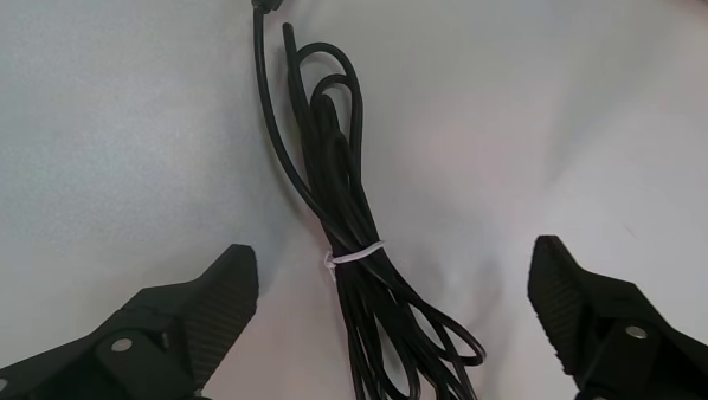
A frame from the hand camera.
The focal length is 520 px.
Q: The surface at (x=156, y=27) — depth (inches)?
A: The distance from the camera to the surface at (x=156, y=27) is 6.7 inches.
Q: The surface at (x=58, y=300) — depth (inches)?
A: The distance from the camera to the surface at (x=58, y=300) is 6.1 inches.
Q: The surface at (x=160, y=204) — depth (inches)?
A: The distance from the camera to the surface at (x=160, y=204) is 6.5 inches.
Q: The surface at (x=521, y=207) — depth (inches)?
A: The distance from the camera to the surface at (x=521, y=207) is 7.7 inches.
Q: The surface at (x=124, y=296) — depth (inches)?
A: The distance from the camera to the surface at (x=124, y=296) is 6.3 inches.
